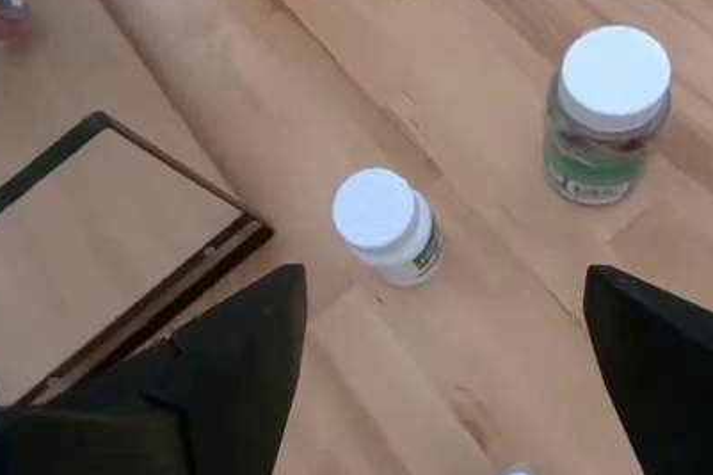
Viewed upside down, would the cap at (617, 61) look lower in the photo than the white-capped bottle at (388, 228)?
a. no b. yes
-> b
If the white-capped bottle at (388, 228) is tapped gently on its right side as the camera sees it, so it shifts a bit, are the cap at (617, 61) and the white-capped bottle at (388, 228) closer together or further apart afterwards?
a. closer together b. further apart
-> b
If the items were listed from top to bottom as they appear in the image, would the white-capped bottle at (388, 228) come after the cap at (617, 61)?
a. no b. yes
-> b
From the camera's spot, on which side of the white-capped bottle at (388, 228) should I tell someone to look for the cap at (617, 61), right or left?
a. left b. right
-> b
